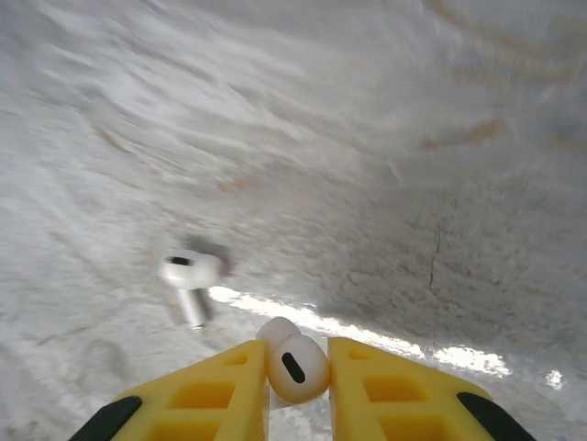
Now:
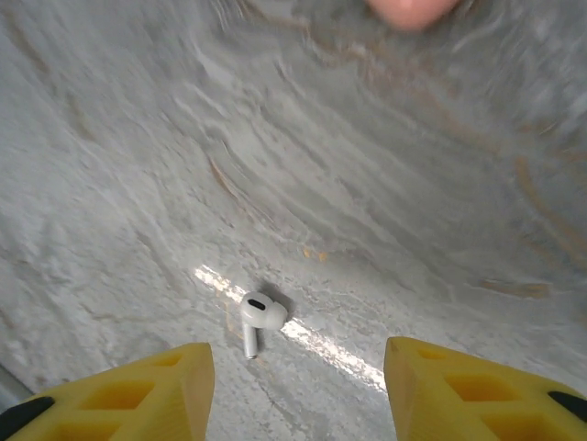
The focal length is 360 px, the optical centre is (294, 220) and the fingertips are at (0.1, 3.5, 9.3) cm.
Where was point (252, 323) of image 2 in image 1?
[185, 285]
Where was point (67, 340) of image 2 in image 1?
[22, 378]
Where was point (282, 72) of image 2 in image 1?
out of view
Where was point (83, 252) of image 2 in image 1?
[5, 276]
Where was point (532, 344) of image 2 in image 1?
[508, 196]
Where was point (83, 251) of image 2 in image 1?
[5, 275]
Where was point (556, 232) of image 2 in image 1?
[492, 47]
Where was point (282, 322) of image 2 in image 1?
[216, 273]
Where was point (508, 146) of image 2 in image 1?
out of view
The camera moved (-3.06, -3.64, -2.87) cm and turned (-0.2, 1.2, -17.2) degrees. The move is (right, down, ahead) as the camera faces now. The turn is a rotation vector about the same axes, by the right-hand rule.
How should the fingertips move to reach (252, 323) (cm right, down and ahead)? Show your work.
In image 1: (185, 285)
Lens distortion: small
Without the rotation = (185, 285) rotated by (0.2, -1.2, 17.2) degrees = (163, 248)
Shift in x = 163 − 252 = -89 px
Pixels from centre = 163 − 294 = -131 px
Depth = (focal length × move right − pixels from centre × move ahead) / shift = (360 × (-3.06) − (-131) × (-2.87)) / (-89) = (-1101.6 − 375.97) / (-89) = -1477.57 / (-89) = 16.6 cm
Right of the camera = (x − centre x) × depth / focal length = (252 − 294) × 16.6 / 360 = -1.9 cm
Down from the camera = (y − centre y) × depth / focal length = (323 − 220) × 16.6 / 360 = 4.7 cm
From the fingertips = (right, down, depth) − fingertips = (-1.9, 4.7, 16.6) − (0.1, 3.5, 9.3) = (-2.0, 1.2, 7.3) cm
Between the fingers? no
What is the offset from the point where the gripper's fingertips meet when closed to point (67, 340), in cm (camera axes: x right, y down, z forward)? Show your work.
In image 1: (22, 378)
Lens distortion: small
Without the rotation = (22, 378) rotated by (0.2, -1.2, 17.2) degrees = (-25, 289)
Shift in x = -25 − 67 = -92 px
Pixels from centre = -25 − 294 = -319 px
Depth = (focal length × move right − pixels from centre × move ahead) / shift = (360 × (-3.06) − (-319) × (-2.87)) / (-92) = (-1101.6 − 915.53) / (-92) = -2017.13 / (-92) = 21.9 cm
Right of the camera ≈ -14.0 cm
Down from the camera ≈ 7.4 cm
From the fingertips = (right, down, depth) − fingertips = (-14.0, 7.4, 21.9) − (0.1, 3.5, 9.3) = (-14.1, 3.9, 12.6) cm
Between the fingers? no
